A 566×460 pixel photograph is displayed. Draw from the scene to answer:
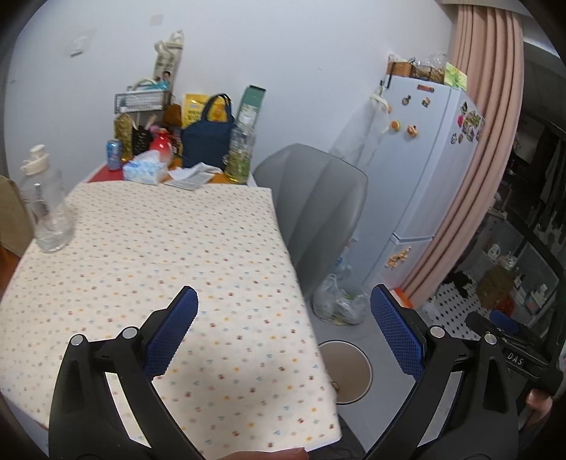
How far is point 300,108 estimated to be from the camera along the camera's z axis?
41.41 inches

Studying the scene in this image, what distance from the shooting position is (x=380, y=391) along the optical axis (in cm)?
84.4

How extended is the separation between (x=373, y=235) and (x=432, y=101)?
33.00 inches

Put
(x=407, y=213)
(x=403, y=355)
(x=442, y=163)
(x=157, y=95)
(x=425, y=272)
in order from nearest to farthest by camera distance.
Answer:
(x=403, y=355)
(x=157, y=95)
(x=442, y=163)
(x=407, y=213)
(x=425, y=272)

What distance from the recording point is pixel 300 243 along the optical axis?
0.86 meters

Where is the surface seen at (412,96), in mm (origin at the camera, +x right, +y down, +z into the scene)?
(689, -689, 848)

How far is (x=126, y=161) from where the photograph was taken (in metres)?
0.71

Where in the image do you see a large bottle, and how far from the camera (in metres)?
(241, 154), 0.696 metres

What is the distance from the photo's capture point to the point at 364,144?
122.5 cm

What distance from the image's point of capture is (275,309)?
365 millimetres

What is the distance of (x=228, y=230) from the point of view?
51.6 cm

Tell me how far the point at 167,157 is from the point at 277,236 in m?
0.51

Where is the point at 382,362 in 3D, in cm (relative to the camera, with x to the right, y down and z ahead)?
(59.2, 80.3, 100.8)

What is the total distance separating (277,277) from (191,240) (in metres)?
0.21

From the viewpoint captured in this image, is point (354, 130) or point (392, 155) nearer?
point (392, 155)

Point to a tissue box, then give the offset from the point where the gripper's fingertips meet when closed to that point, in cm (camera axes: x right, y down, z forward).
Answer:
(145, 170), offset (-42.9, -21.1, 43.7)

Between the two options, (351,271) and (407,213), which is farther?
(351,271)

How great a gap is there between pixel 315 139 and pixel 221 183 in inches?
27.57

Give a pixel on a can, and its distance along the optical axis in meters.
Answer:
[114,155], 0.596 meters

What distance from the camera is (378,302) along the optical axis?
0.327ft

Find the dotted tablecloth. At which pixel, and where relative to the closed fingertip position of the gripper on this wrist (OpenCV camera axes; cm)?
[159,265], offset (-23.8, 4.1, 23.8)

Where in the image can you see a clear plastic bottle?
(48, 205)
